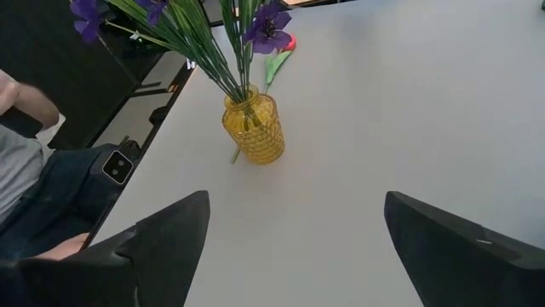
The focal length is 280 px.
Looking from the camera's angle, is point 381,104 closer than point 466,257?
No

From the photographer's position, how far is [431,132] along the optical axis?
0.344 m

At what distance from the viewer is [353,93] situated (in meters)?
0.427

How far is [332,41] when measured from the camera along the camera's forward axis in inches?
20.93

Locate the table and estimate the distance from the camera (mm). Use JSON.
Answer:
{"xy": [332, 170], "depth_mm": 349}

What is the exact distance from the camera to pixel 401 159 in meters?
0.332

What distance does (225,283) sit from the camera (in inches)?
11.54

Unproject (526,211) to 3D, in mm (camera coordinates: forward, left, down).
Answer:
(258, -240, 53)

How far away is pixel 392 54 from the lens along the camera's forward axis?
1.513ft

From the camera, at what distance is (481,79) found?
1.232 feet

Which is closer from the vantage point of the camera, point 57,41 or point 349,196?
point 349,196

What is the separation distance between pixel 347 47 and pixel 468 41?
19.0 cm

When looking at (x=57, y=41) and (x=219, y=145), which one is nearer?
(x=219, y=145)

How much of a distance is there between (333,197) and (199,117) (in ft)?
0.976

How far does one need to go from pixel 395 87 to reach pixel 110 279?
43.5cm

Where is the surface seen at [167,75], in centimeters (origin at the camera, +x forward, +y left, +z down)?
(255.3, 99.3, -74.4)

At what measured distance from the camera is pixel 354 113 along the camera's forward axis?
40.0 centimetres

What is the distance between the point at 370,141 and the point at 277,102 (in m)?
0.175
